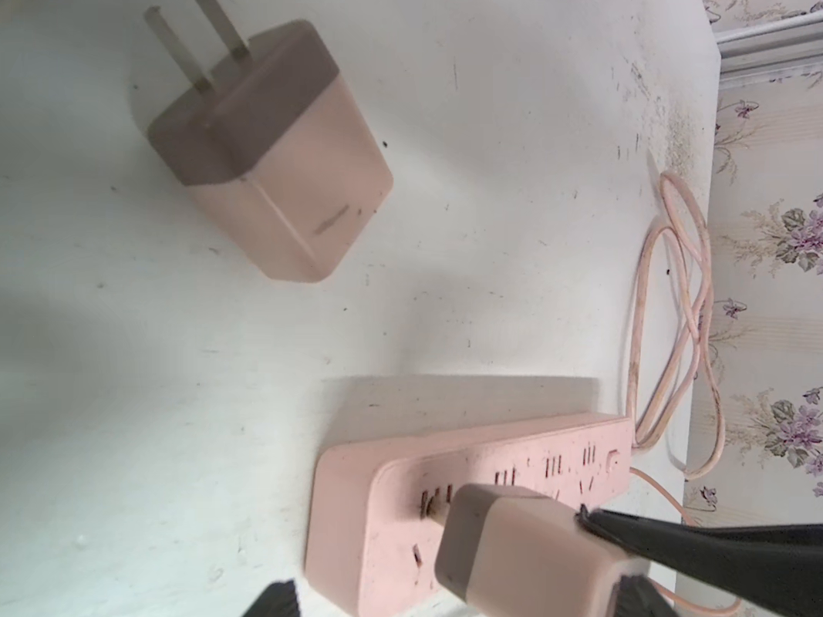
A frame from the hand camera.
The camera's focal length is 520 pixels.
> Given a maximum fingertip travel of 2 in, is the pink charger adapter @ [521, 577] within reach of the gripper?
Yes
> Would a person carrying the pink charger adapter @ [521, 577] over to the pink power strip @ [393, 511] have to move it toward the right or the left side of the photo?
Left
